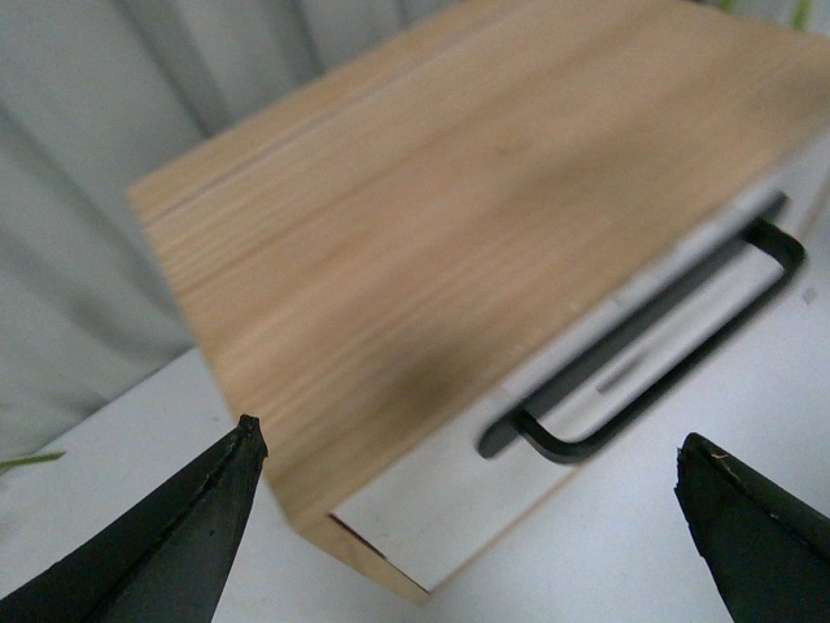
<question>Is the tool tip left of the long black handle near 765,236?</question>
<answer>Yes.</answer>
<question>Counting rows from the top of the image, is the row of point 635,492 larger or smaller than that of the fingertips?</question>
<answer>Larger.</answer>
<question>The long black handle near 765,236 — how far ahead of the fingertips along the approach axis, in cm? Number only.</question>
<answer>17</answer>
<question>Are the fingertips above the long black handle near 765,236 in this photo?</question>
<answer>No.</answer>
